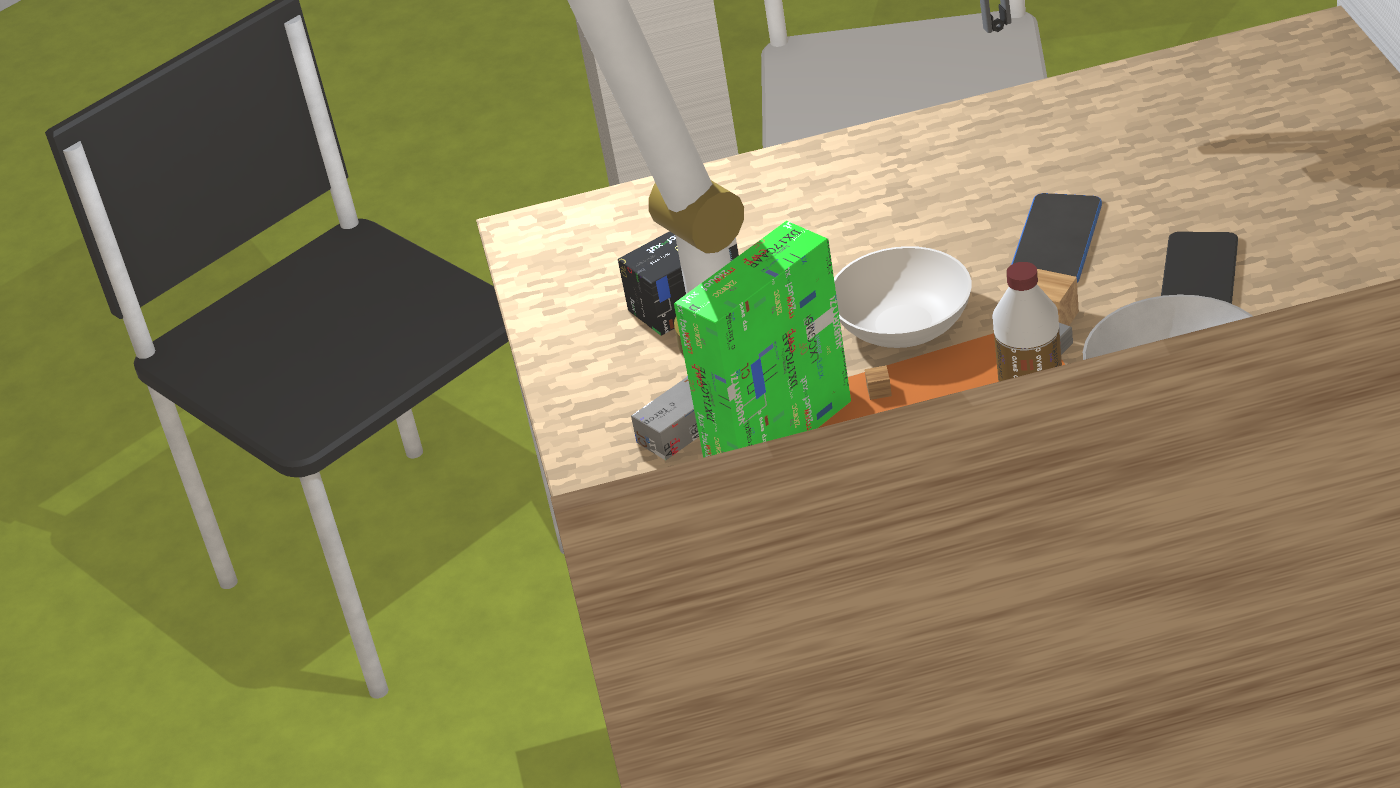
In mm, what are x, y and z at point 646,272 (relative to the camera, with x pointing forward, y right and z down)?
(2741, -58, -131)

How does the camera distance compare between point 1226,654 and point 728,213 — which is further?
point 728,213

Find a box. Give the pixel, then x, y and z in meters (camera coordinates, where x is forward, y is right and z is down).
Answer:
[765, 343], at (2.493, 0.064, -0.050)

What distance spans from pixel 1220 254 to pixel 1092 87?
14.99 inches

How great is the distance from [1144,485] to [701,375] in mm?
616

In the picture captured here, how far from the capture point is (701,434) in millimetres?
2560

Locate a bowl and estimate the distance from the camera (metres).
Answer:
(902, 295), 2.752 metres

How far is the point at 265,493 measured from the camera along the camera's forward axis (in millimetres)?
4097

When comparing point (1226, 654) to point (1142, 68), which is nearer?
point (1226, 654)

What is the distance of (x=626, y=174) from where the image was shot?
427.3cm

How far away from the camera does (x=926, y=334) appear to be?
2.643m

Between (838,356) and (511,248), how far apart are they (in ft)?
1.706

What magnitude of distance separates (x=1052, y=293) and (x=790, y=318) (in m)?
0.316

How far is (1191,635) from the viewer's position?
2.112 metres

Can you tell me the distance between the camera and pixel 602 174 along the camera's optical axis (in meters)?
4.673

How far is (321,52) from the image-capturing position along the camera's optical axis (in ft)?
16.958

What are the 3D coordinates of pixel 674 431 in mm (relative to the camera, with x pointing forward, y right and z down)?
(2597, -26, 38)

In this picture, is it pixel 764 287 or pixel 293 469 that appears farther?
pixel 293 469

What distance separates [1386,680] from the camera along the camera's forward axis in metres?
2.200
